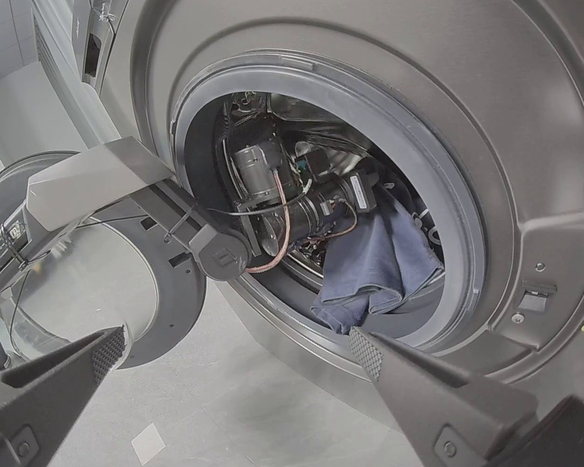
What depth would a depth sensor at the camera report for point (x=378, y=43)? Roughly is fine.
0.08 meters
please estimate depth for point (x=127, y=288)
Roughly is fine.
0.33 meters
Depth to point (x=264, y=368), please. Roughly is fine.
0.61 meters
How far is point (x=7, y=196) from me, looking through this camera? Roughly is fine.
0.19 meters
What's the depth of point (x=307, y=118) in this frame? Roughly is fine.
0.45 meters
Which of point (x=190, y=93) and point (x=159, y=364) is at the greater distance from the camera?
point (x=159, y=364)
